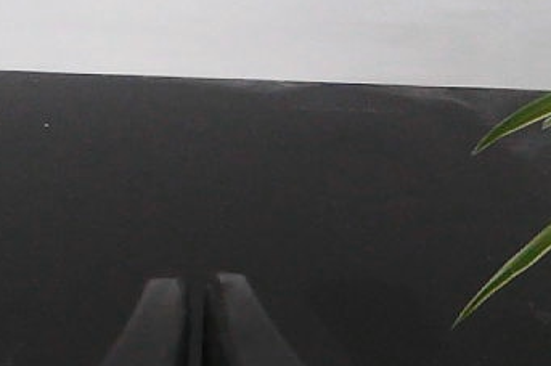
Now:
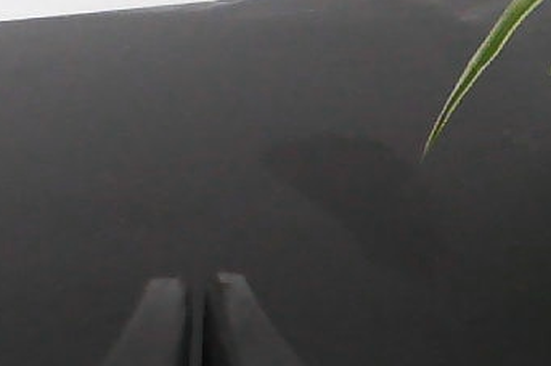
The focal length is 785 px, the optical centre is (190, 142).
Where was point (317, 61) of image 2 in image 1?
[370, 180]
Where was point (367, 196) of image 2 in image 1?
[396, 360]
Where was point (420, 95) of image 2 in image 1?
[459, 242]
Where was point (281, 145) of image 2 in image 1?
[327, 282]
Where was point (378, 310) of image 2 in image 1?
out of view
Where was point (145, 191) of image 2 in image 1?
hidden
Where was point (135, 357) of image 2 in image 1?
on the gripper
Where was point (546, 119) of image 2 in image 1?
out of view
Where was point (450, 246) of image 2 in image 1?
out of view
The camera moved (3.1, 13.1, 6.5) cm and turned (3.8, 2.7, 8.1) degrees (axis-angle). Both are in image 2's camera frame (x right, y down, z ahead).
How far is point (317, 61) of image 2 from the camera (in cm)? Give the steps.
Match in image 1: (370, 180)
Lens distortion: small
Without the rotation = (370, 180) rotated by (-3.8, -2.7, -8.1) degrees = (339, 209)
Disparity in y = 209 - 61 = 148 px
Pixels from centre = 209 - 142 = 67 px
Depth = (focal length * move down - pixels from centre * move ahead) / disparity = (785 * 13.1 - 67 * 6.5) / 148 = (10283.5 - 435.5) / 148 = 9848 / 148 = 66.5 cm
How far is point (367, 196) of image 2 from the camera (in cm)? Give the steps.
Match in image 1: (396, 360)
Lens distortion: small
Without the rotation = (396, 360) rotated by (-3.8, -2.7, -8.1) degrees = (393, 385)
Disparity in y = 385 - 196 = 189 px
Pixels from centre = 385 - 142 = 243 px
Depth = (focal length * move down - pixels from centre * move ahead) / disparity = (785 * 13.1 - 243 * 6.5) / 189 = (10283.5 - 1579.5) / 189 = 8704 / 189 = 46.1 cm
